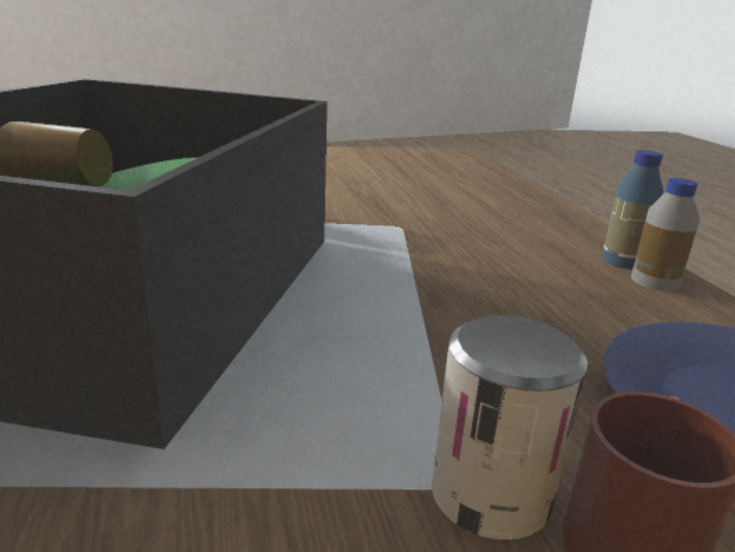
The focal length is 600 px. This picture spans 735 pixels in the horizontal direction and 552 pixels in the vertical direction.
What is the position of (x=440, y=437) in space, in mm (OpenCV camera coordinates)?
(42, 93, 338)

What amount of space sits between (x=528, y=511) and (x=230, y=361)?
0.27m

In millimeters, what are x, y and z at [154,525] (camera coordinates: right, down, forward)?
(-119, 139, 335)

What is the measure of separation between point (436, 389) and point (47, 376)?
271mm

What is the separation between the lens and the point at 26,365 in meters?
0.39

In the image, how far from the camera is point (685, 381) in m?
0.49

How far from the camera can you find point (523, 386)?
0.942 ft

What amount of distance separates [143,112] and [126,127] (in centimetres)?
3.1

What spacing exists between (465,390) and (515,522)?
84 mm

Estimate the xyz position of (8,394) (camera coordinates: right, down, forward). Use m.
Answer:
(-0.234, 0.078, 0.399)

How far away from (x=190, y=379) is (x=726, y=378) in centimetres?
43.6

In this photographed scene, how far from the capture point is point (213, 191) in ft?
1.37

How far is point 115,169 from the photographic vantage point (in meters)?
0.76

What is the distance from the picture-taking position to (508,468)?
30.7 centimetres

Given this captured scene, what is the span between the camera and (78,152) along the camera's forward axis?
55.4 cm

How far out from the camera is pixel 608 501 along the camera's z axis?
29.1 centimetres

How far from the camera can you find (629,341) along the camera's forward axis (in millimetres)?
516
